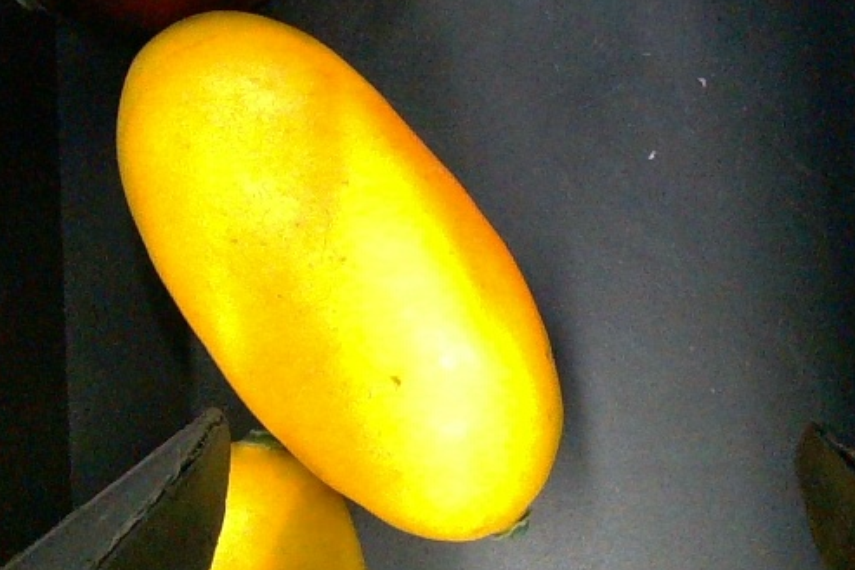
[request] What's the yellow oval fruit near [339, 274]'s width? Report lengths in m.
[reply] 0.055m
